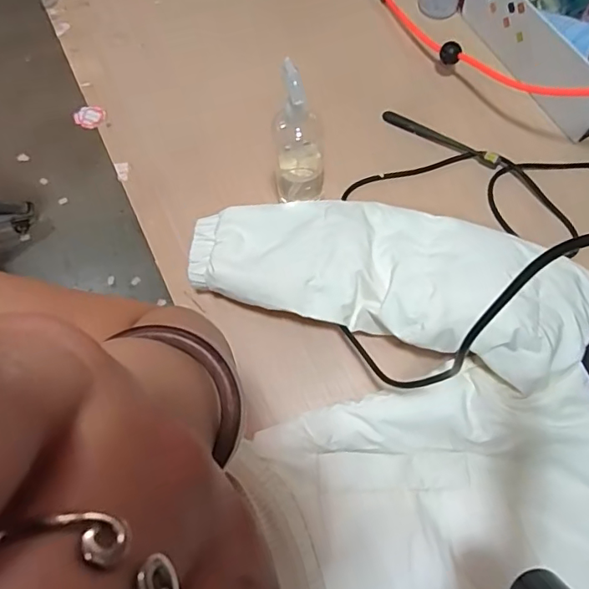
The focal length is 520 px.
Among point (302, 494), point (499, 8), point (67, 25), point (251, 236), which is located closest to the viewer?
point (302, 494)

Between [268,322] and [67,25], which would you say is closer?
[268,322]

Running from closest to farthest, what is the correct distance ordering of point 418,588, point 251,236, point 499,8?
point 418,588
point 251,236
point 499,8

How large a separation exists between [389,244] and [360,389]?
0.18m

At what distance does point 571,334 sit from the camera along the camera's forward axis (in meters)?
0.58

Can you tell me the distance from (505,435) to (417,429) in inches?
3.82

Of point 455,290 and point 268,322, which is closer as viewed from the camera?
point 455,290

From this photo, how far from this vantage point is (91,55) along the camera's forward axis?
877mm

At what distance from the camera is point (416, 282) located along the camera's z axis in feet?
1.96

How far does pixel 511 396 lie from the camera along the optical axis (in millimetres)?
580

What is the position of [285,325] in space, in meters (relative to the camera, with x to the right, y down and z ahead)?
(-0.010, 0.039, 0.679)

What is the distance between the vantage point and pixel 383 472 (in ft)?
1.92

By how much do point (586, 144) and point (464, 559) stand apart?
0.59 meters

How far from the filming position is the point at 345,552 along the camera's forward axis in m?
0.52

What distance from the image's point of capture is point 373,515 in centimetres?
54.8

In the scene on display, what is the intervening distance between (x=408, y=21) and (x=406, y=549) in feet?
2.58

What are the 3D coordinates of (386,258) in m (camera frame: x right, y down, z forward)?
(0.113, -0.044, 0.620)

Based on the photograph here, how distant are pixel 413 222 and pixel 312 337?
19.6 cm

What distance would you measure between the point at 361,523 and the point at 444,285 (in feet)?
0.89

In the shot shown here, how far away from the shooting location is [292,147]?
2.127 feet

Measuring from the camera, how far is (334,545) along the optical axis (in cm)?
52.9

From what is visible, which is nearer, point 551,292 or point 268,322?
point 551,292

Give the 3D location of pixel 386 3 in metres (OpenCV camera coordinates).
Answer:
(0.158, -0.498, 0.848)
